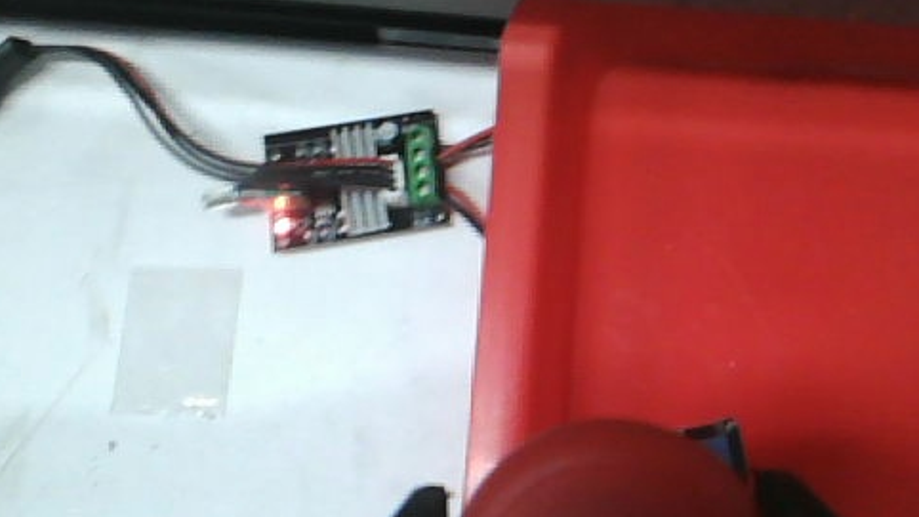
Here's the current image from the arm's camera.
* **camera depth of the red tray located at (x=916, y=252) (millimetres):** 262
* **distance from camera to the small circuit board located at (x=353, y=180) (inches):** 10.2
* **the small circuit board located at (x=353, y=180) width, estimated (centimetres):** 4.7
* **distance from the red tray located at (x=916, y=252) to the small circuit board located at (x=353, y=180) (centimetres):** 15.7
